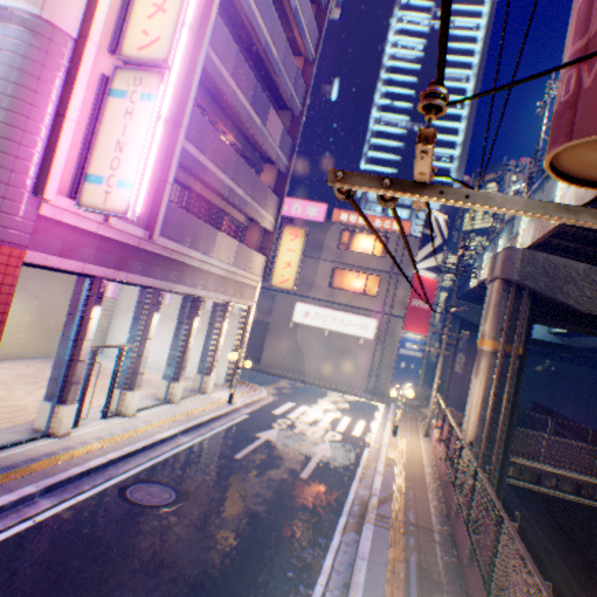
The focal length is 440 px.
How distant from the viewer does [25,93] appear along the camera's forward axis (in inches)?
349

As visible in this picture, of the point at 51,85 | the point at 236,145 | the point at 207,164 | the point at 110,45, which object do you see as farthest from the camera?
the point at 236,145

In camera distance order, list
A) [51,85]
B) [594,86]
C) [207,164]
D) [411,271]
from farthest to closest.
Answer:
[411,271], [207,164], [51,85], [594,86]

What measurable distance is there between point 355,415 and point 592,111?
22.5m

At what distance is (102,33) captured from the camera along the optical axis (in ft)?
32.8

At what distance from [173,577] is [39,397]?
9.68 metres

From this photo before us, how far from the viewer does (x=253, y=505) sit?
10.6 metres

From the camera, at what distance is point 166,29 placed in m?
9.90

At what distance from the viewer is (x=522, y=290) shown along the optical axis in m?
18.6

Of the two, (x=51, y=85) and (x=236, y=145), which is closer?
(x=51, y=85)

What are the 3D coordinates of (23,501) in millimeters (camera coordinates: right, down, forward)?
(-5121, 3800, 8782)

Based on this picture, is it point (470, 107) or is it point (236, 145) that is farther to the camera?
point (470, 107)

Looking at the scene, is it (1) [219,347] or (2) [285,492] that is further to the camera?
(1) [219,347]

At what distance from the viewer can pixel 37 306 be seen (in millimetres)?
19681

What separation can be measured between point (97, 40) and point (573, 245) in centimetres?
1670

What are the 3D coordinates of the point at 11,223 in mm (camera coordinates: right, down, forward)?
(-5670, -1507, 9073)

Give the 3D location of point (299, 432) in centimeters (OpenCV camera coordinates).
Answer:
(9, 533, 1787)

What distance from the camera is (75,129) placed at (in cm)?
997

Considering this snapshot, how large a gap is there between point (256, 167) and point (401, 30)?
53.1m

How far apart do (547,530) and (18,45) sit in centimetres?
3611

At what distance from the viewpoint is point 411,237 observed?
3134 centimetres

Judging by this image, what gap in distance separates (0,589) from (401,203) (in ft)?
193

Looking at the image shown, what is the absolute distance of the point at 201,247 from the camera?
1621 centimetres
